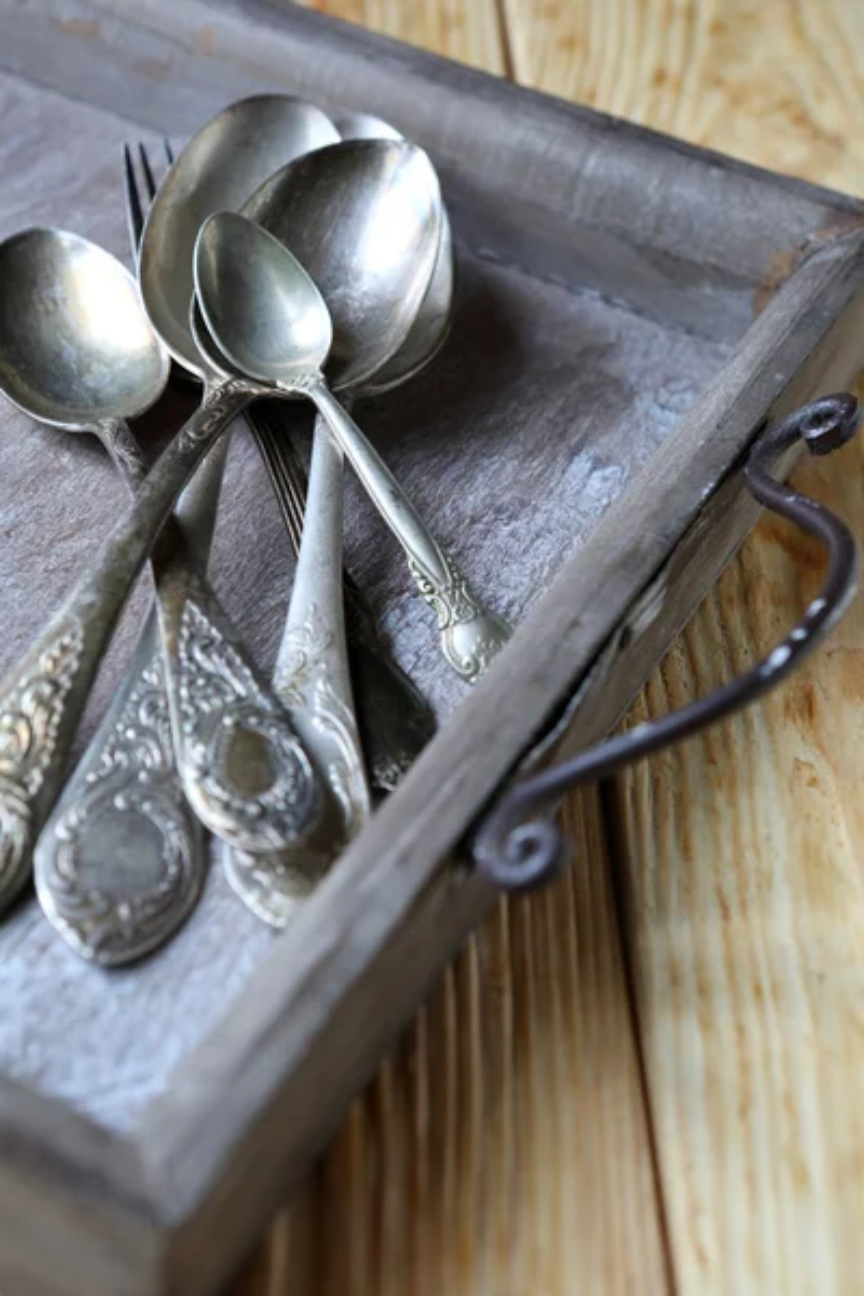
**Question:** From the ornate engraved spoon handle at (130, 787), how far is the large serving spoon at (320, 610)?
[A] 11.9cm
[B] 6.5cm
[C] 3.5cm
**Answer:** B

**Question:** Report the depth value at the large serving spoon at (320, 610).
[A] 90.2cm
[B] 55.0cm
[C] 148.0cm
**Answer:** B

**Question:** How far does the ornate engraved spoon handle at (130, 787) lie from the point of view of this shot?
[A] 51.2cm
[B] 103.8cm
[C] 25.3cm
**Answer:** A

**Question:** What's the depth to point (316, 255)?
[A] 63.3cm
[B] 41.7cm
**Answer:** A

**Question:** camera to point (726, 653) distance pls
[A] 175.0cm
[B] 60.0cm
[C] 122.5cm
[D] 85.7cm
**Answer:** B

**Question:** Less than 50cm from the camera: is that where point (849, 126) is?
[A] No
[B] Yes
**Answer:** A

